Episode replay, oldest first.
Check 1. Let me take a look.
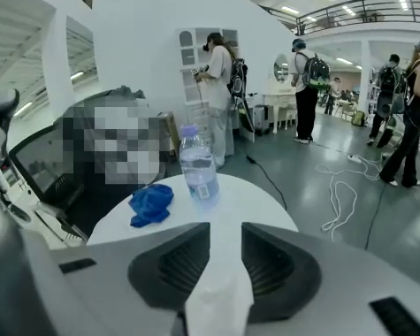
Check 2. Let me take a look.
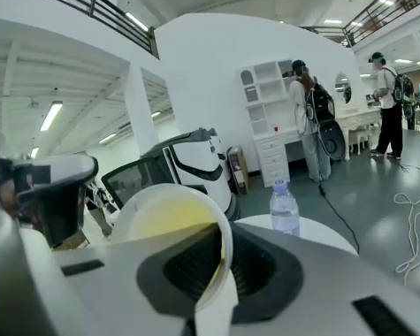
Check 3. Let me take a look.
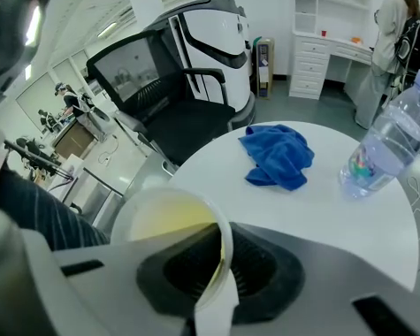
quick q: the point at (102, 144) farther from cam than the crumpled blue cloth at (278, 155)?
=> Yes
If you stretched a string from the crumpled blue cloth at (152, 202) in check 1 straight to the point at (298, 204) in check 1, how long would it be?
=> 1.15 m
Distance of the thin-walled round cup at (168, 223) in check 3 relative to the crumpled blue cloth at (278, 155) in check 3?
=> 0.17 m
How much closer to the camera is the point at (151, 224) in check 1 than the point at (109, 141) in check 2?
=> 4.86 m
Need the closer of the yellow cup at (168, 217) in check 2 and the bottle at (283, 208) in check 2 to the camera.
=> The yellow cup
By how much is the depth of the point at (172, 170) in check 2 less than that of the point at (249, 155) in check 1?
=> 0.59 m
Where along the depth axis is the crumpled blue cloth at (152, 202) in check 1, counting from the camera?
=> 0.31 m
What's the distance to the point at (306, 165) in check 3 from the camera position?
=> 0.18 m
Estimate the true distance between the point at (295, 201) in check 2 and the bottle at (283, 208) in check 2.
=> 0.03 m
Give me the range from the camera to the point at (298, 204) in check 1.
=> 0.99 m
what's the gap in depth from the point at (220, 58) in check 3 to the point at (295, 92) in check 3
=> 0.60 m
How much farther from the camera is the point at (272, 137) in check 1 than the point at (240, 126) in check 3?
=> 1.07 m
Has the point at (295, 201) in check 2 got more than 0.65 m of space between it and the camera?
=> No
